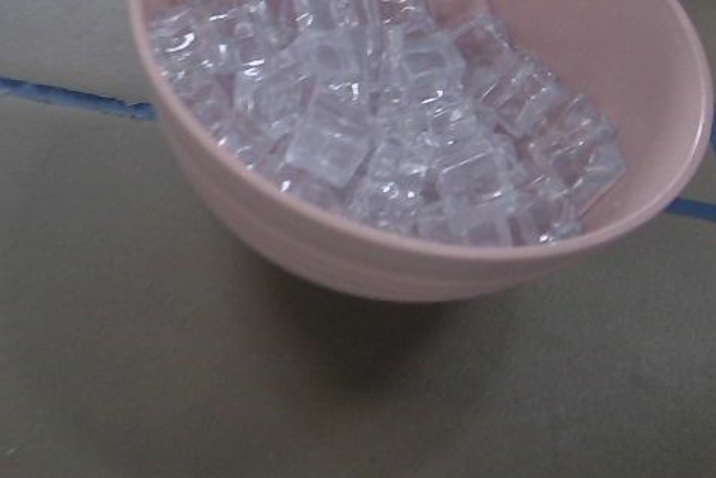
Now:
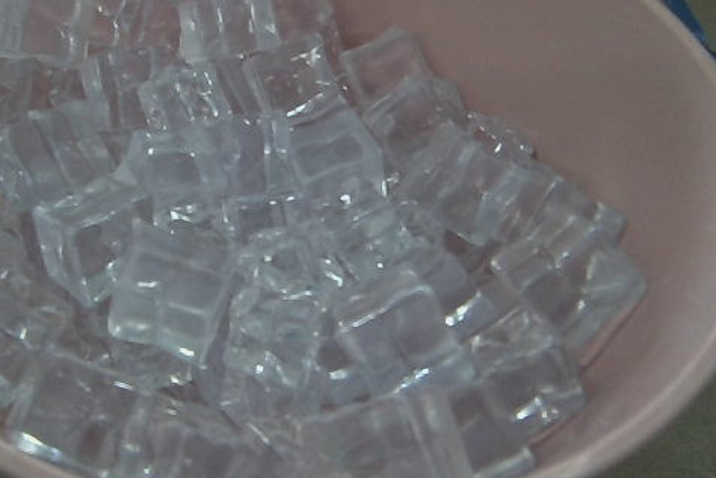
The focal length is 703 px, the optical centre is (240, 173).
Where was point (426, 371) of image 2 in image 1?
[488, 204]
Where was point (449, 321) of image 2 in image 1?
[505, 175]
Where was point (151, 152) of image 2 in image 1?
[306, 43]
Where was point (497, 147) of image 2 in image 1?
[533, 72]
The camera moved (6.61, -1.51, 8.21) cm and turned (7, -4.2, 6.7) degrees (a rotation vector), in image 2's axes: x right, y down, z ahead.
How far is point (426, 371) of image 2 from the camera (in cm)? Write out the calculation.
Same point in image 1: (488, 204)
Lens distortion: small
With the camera's turn undone = (488, 204) rotated by (-7, 4.2, -6.7) degrees = (558, 259)
Shift in x = 558 - 426 = 132 px
Pixels from centre = 558 - 240 = 318 px
Depth = (focal length * move right - pixels from centre * move ahead) / shift = (703 * 6.61 - 318 * 8.21) / 132 = (4646.83 - 2610.78) / 132 = 2036.05 / 132 = 15.4 cm
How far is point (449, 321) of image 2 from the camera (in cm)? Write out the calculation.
Same point in image 1: (505, 175)
Lens distortion: small
With the camera's turn undone = (505, 175) rotated by (-7, 4.2, -6.7) degrees = (571, 227)
Shift in x = 571 - 449 = 122 px
Pixels from centre = 571 - 240 = 331 px
Depth = (focal length * move right - pixels from centre * move ahead) / shift = (703 * 6.61 - 331 * 8.21) / 122 = (4646.83 - 2717.51) / 122 = 1929.32 / 122 = 15.8 cm
